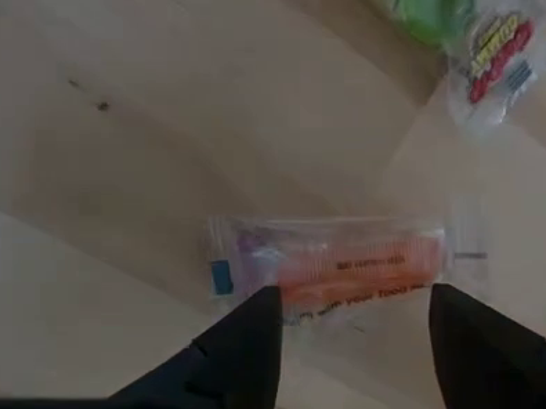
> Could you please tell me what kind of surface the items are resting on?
A flat, light tan surface
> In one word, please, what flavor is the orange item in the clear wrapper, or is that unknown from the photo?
Unknown
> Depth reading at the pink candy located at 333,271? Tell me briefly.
12.6 centimetres from the camera.
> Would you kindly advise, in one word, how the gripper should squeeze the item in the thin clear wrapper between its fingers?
Gently
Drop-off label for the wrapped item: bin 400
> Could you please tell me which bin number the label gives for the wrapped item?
The label gives bin 400 for the wrapped item.
